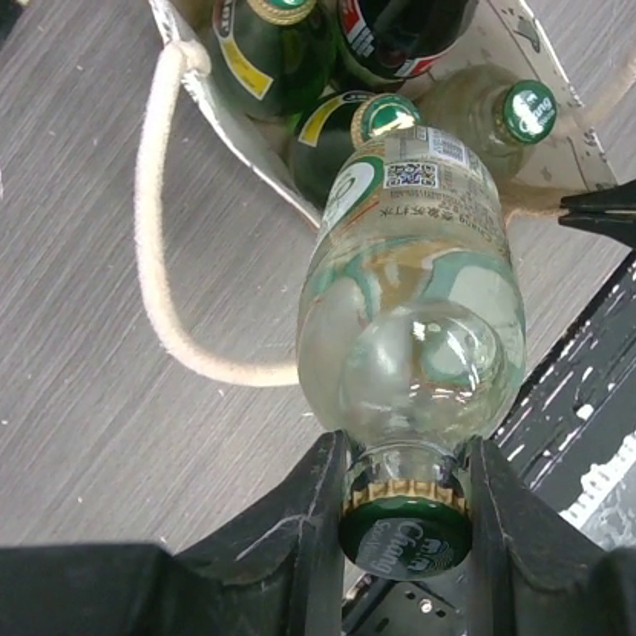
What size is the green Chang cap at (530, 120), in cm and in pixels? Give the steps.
Actual span ≈ 2.7 cm
Edge pixels: (530, 80), (530, 143)
Apparent span = 143 - 80 = 63 px
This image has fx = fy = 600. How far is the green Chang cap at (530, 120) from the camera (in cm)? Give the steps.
Depth = focal length * actual span / apparent span = 600 * 2.7 / 63 = 25.7 cm
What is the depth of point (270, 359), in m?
0.435
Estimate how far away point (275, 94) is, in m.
0.307
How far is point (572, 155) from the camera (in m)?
0.317
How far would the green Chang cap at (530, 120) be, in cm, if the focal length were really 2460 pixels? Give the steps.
Depth = focal length * actual span / apparent span = 2460 * 2.7 / 63 = 105.4 cm
